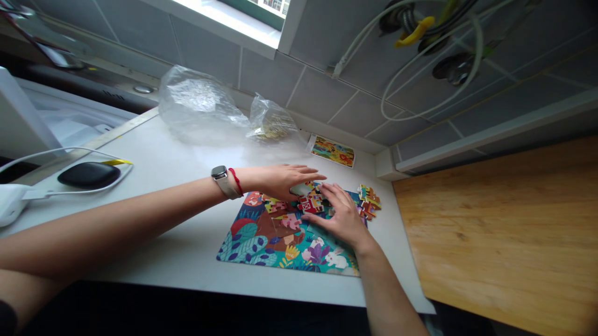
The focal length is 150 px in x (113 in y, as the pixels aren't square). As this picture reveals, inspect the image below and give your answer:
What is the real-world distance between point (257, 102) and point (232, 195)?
28.5 centimetres

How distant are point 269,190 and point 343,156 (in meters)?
0.341

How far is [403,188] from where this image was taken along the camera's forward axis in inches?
18.33

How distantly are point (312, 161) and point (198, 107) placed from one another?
32.2 cm

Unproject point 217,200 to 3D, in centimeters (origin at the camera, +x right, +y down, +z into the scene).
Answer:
(-10.6, 6.6, 19.8)

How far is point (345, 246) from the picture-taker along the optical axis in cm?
31.9

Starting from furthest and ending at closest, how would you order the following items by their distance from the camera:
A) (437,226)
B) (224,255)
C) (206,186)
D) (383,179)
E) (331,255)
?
(383,179) > (437,226) > (331,255) > (224,255) > (206,186)

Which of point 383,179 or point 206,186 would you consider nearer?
point 206,186

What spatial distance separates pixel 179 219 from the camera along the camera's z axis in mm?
189

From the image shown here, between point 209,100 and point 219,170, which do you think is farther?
point 209,100

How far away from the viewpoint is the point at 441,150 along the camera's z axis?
1.244 ft

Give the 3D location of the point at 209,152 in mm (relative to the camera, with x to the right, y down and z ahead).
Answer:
(-204, -34, 345)

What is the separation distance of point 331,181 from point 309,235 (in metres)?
0.184

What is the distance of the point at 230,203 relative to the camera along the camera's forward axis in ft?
0.945

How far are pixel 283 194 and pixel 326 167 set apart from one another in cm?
23.0

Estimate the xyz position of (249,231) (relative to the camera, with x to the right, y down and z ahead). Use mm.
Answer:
(-84, 168, 272)

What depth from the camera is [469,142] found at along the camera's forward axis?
0.329 metres

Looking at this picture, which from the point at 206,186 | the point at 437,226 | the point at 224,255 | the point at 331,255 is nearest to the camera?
the point at 206,186

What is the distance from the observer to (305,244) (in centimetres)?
29.2

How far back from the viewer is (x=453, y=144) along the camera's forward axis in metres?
0.356

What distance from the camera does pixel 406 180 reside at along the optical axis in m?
0.470

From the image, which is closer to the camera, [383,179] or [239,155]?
[239,155]

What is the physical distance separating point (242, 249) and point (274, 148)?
0.308 meters
